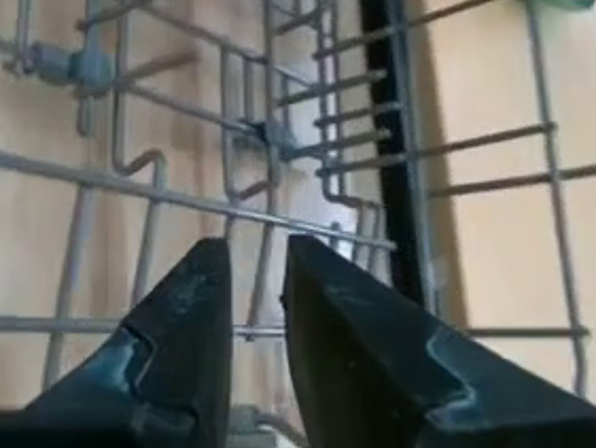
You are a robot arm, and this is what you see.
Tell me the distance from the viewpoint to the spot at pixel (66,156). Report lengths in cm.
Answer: 23.9cm
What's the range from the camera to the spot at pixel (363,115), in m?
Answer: 0.392m
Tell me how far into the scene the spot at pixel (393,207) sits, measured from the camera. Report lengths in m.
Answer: 0.408m
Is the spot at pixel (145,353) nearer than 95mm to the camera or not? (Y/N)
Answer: Y
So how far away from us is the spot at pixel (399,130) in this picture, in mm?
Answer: 416mm
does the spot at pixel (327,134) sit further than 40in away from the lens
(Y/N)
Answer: N
